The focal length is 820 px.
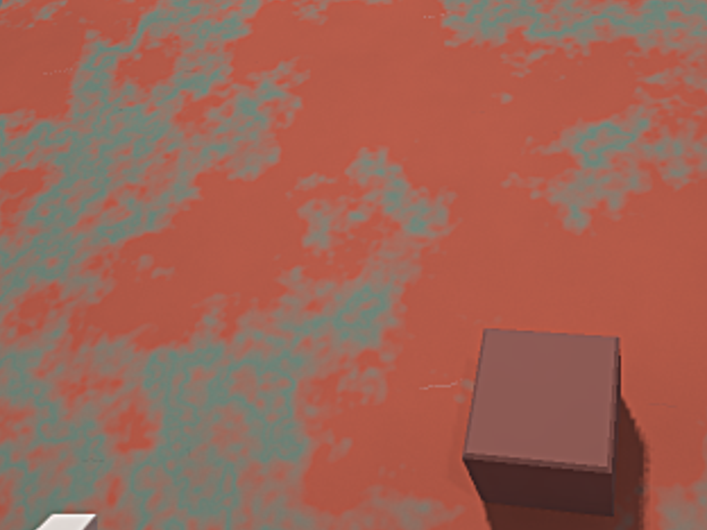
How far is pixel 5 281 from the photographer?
30.7cm

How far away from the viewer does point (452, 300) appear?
9.91 inches

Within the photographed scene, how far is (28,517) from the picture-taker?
0.251 meters

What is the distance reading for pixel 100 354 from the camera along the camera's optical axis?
0.277m

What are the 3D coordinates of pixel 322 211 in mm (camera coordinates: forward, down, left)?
(286, -19, 10)

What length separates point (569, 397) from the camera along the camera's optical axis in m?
0.188

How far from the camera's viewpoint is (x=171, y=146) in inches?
12.78

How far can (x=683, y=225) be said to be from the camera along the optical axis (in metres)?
0.243

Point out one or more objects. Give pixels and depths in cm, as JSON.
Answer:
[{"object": "cube", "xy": [544, 420], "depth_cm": 18.7}]

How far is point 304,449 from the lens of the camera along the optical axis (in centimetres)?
23.8
